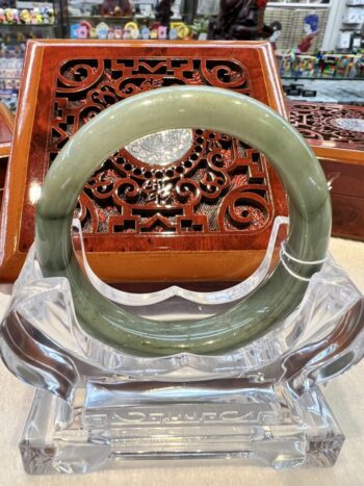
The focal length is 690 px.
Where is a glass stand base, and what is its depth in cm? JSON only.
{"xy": [179, 425], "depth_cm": 18.5}
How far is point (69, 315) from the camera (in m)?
0.17
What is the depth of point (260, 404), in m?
0.19
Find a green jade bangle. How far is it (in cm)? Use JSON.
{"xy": [169, 118], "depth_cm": 16.2}
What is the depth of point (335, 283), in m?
0.17
